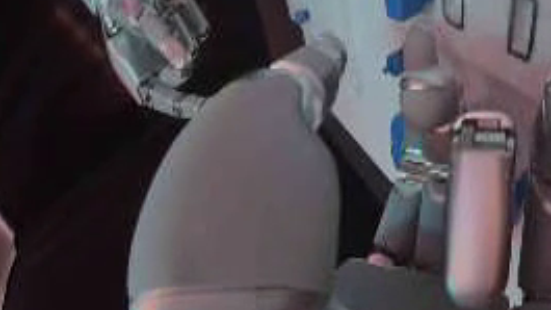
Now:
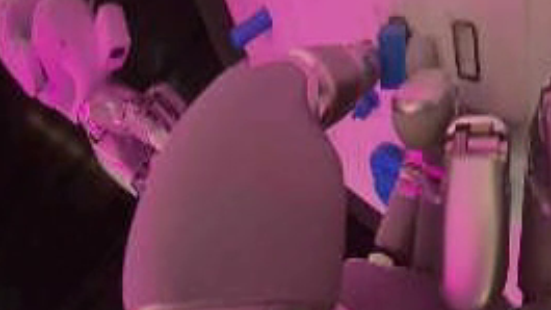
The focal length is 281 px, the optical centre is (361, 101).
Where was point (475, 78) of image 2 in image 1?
[525, 57]
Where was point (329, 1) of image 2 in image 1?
out of view
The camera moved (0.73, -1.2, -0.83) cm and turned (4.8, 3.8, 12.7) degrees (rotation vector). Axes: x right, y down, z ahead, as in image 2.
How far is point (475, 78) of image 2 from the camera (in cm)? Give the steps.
Same point in image 1: (525, 57)
Lens distortion: too large to triangulate
Depth by eye ≈ 11.9 cm
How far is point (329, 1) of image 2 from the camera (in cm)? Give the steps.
Same point in image 1: out of view, so can't triangulate
Depth by eye ≈ 17.6 cm
